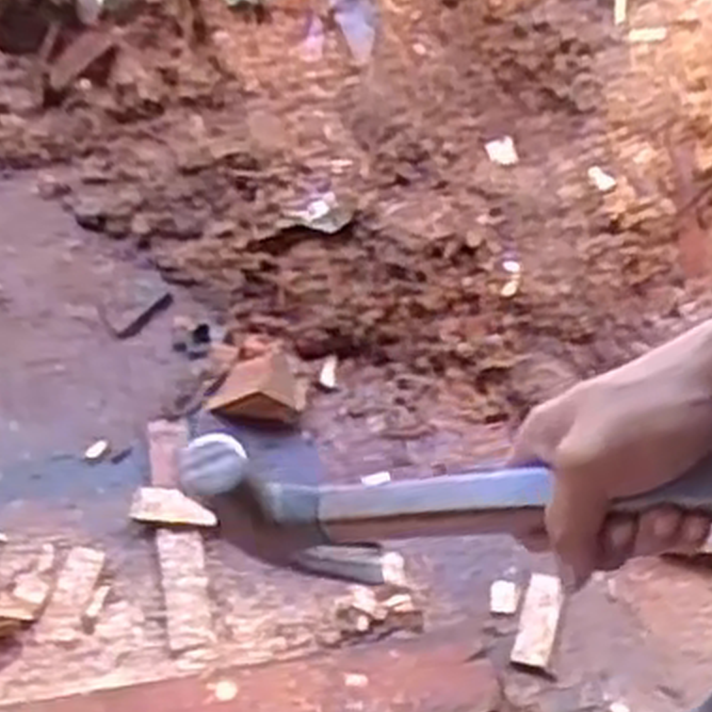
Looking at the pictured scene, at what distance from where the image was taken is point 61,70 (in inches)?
76.97

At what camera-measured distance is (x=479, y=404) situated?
1569mm

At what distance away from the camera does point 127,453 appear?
63.79 inches

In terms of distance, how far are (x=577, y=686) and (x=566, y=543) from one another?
945 millimetres

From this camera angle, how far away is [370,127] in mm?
1676

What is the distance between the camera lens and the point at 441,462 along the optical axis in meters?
1.576

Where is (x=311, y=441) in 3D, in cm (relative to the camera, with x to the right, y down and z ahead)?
(-5.7, 11.7, 160.2)

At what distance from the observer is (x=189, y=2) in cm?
186.3

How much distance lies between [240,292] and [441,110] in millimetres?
372

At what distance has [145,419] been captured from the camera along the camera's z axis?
5.401 ft

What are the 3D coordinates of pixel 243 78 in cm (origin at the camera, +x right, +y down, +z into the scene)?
(-15.4, -39.4, 180.6)

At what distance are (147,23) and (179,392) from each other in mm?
596

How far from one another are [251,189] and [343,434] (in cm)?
36.6

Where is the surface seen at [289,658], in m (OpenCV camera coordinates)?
(-0.079, 0.357, 1.386)

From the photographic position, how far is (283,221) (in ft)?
5.468

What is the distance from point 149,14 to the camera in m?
1.899
